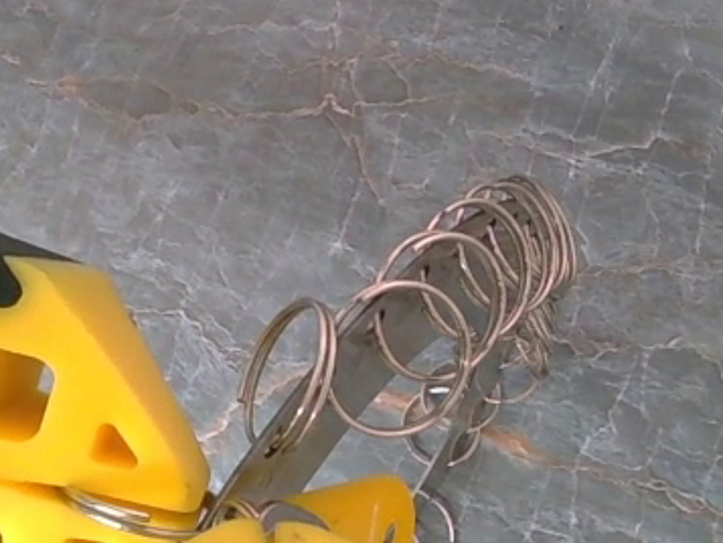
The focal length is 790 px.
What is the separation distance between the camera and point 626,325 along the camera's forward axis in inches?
8.82

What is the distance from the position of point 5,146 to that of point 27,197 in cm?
3.1

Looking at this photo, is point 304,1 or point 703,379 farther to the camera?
point 304,1

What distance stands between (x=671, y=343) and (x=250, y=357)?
0.125 meters

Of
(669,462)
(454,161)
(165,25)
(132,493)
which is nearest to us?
(132,493)

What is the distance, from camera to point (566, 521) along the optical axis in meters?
0.216

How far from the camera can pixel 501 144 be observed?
0.250 metres

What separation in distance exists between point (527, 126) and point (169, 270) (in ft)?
0.434

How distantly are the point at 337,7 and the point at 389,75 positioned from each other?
0.038 metres

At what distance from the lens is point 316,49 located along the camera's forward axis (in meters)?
0.285

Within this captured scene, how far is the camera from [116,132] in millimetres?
309

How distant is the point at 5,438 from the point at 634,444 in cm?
17.2

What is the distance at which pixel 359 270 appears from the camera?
0.256 metres

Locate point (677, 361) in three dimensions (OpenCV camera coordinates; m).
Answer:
(0.082, 0.024, 0.217)

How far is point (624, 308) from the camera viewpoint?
22.5 cm

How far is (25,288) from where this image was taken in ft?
0.286

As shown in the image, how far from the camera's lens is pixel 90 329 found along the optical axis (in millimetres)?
92

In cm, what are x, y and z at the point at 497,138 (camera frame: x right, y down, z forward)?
(4.1, -4.1, 25.2)

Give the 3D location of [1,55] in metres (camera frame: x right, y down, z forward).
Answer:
(-0.166, -0.099, 0.347)

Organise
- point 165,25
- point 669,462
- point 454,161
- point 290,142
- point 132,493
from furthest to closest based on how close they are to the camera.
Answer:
point 165,25
point 290,142
point 454,161
point 669,462
point 132,493

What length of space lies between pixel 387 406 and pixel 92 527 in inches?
6.05

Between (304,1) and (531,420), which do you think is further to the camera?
(304,1)

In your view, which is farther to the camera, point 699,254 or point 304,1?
point 304,1
